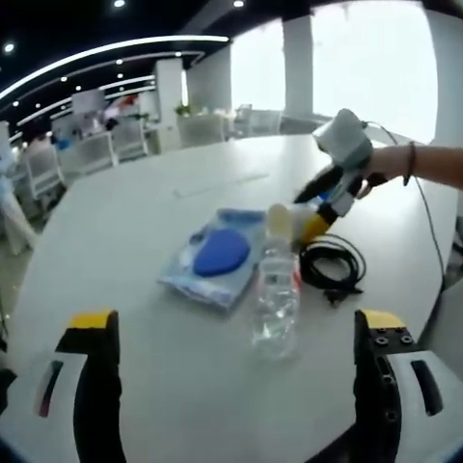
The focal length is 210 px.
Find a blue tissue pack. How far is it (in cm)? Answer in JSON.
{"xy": [212, 267], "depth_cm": 29.2}
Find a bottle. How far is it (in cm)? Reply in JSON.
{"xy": [275, 317], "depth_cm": 18.9}
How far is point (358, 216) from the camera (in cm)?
40.9
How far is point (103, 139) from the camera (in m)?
1.76
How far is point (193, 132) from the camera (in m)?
1.85
